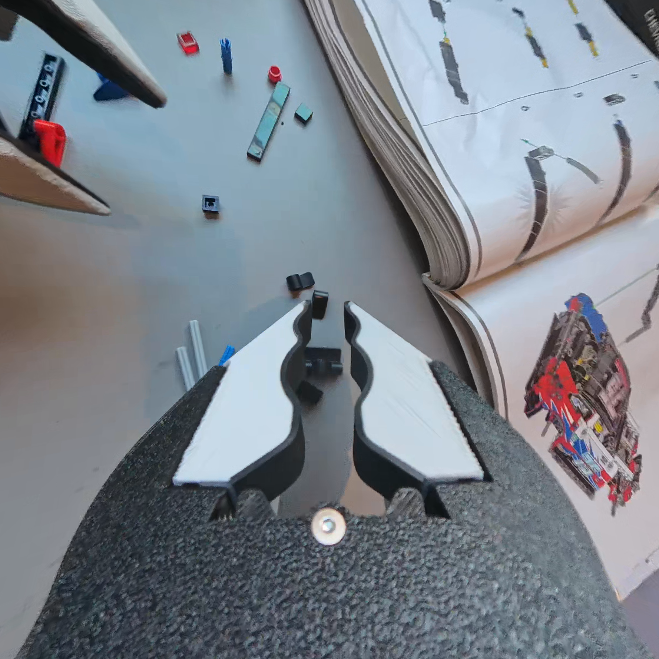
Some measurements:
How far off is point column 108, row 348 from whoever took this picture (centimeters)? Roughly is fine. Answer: 14
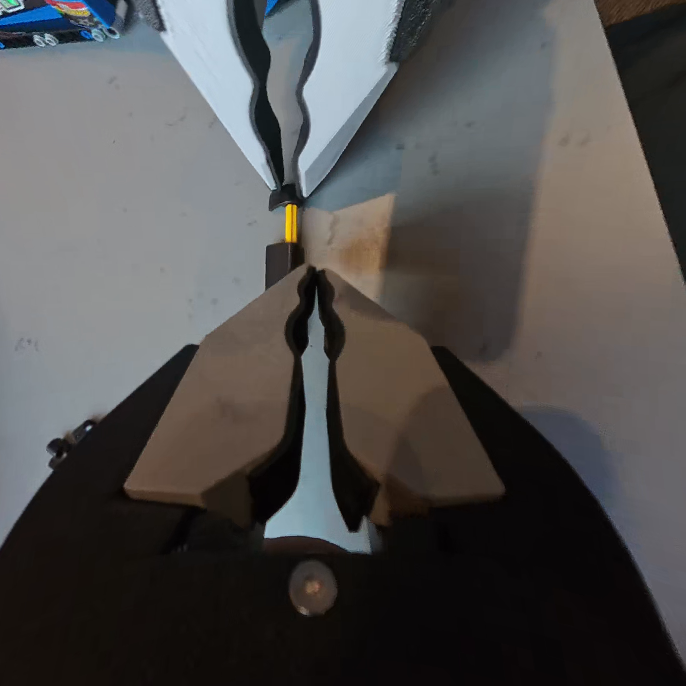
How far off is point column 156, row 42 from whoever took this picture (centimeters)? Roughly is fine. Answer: 18
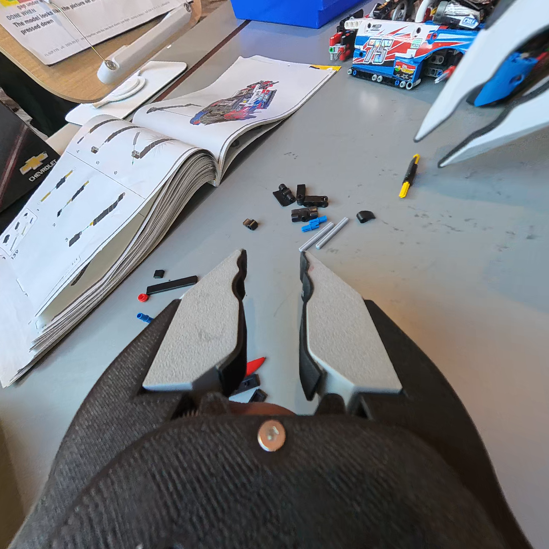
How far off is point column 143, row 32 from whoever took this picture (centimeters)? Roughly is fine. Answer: 35
